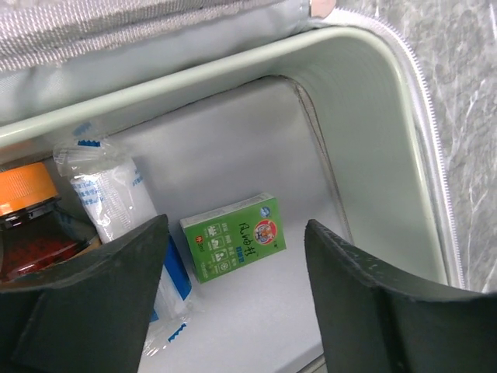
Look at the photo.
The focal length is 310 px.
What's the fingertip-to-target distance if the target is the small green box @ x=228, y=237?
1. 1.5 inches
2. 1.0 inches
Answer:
2.
